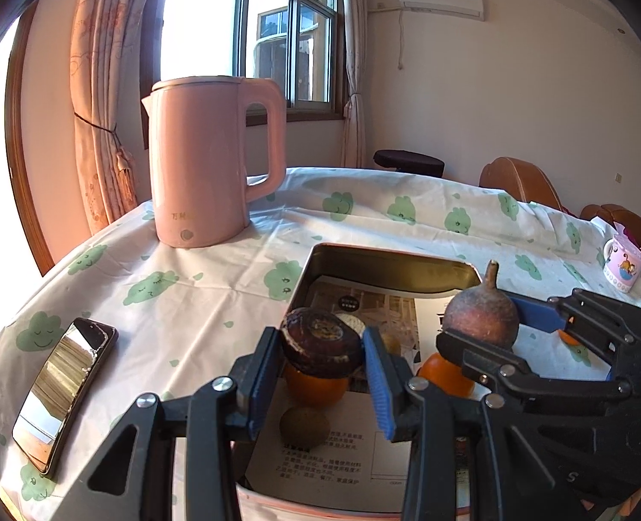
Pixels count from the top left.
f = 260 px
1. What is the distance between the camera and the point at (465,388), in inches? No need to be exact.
5
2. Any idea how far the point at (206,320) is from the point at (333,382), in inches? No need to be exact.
5
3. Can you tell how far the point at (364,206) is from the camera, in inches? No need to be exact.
15
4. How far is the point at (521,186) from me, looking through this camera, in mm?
1031
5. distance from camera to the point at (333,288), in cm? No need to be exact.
24
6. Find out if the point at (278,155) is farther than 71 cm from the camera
No
